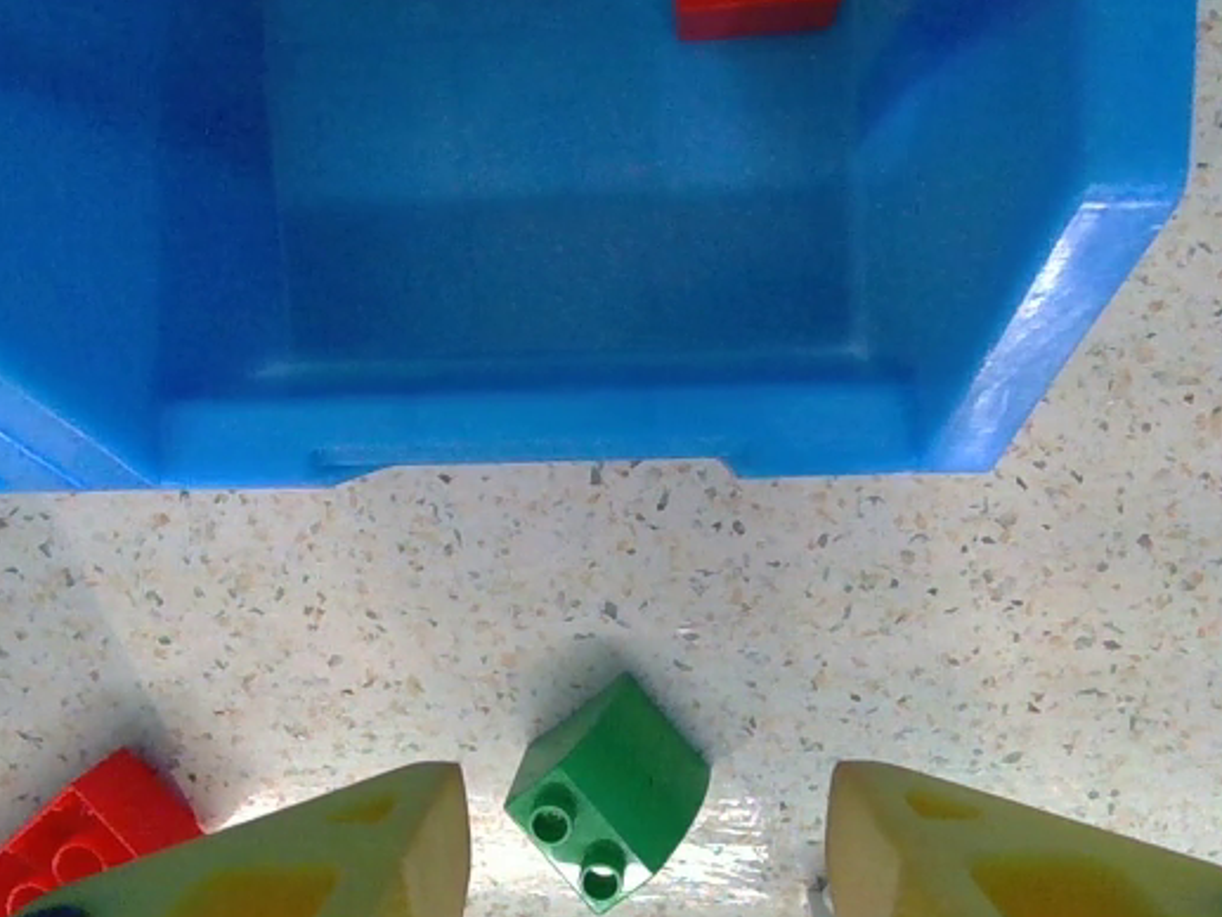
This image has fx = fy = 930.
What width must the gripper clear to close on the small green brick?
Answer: 41 mm
